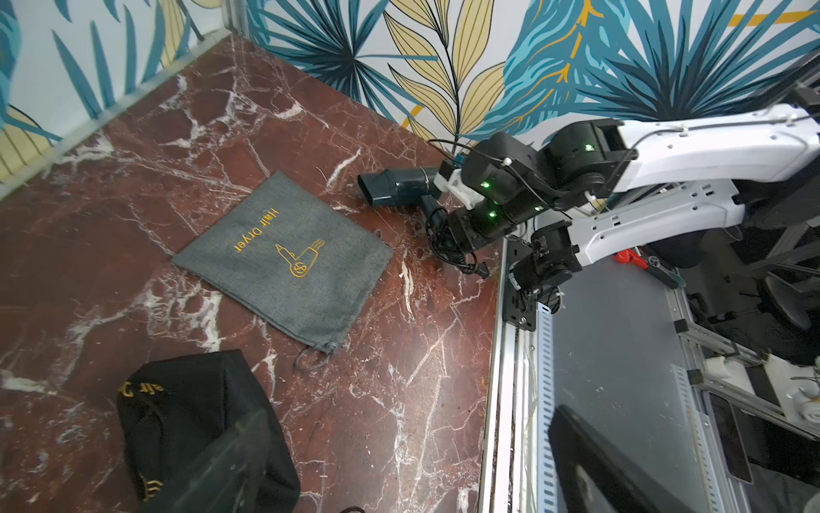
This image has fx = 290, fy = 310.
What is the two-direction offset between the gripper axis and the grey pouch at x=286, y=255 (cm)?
19.2 cm left and 11.6 cm down

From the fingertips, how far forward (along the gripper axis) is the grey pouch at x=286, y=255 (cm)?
~34.1 cm

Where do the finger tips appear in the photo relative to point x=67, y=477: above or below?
above

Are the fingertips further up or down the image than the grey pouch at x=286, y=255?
down

